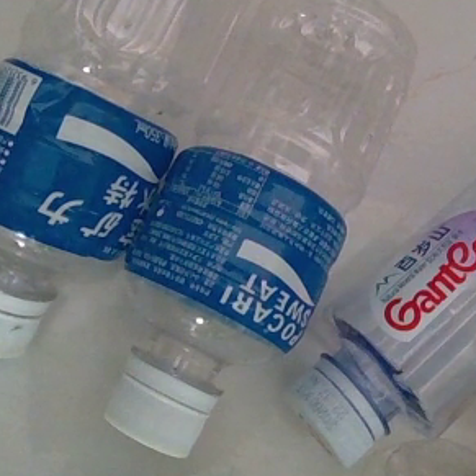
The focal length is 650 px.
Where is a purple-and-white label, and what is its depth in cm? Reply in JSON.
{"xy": [449, 260], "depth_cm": 21.3}
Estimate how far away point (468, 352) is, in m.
0.205
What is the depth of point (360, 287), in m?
0.222
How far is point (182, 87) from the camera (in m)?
0.215
